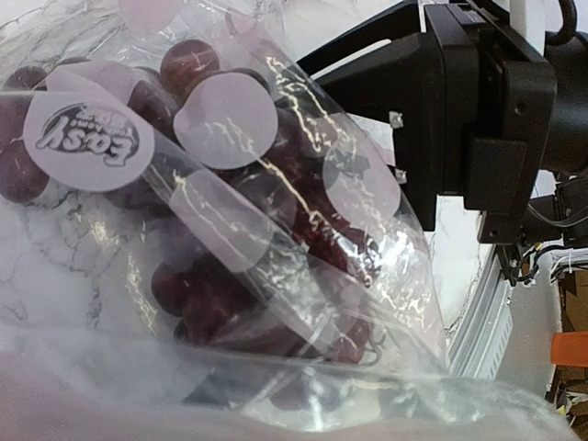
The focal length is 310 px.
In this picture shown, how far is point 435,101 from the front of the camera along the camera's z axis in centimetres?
6.9

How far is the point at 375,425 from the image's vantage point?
0.154 m

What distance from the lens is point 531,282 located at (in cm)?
38.7

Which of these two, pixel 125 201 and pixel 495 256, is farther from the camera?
pixel 495 256

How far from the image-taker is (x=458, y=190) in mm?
88

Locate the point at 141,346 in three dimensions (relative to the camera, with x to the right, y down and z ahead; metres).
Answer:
(-0.063, 0.048, 0.106)

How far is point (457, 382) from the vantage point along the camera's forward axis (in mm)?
231

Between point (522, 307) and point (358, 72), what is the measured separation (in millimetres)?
441

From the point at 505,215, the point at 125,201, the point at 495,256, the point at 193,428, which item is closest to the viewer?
the point at 193,428

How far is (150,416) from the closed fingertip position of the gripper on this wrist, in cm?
6.8

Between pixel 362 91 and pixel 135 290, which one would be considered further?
pixel 135 290

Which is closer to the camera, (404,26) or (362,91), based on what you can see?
(362,91)

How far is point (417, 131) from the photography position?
0.260ft

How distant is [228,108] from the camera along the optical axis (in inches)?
3.54

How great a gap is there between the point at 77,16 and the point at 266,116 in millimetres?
121

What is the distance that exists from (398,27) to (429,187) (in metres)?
0.079

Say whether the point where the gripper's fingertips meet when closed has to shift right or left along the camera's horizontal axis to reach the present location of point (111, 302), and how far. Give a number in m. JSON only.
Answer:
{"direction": "left", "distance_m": 0.074}

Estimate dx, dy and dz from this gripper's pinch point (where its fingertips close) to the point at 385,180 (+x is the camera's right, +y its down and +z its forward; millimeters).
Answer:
(27, -68, 4)

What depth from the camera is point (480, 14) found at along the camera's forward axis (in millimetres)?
81

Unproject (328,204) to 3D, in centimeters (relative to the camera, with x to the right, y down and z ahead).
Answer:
(0.9, -0.7, 9.3)

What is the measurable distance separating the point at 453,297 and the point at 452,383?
77mm

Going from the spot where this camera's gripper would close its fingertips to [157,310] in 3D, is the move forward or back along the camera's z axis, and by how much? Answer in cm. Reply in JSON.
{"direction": "forward", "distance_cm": 1.7}

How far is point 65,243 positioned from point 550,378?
86.4 cm

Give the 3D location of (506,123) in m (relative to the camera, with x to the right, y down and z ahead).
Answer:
(0.050, -0.025, 0.060)

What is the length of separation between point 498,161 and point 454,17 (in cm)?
5.3

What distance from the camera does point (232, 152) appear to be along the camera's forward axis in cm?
8.9

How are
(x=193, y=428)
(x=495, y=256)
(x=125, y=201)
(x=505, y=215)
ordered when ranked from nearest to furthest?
(x=193, y=428) → (x=505, y=215) → (x=125, y=201) → (x=495, y=256)
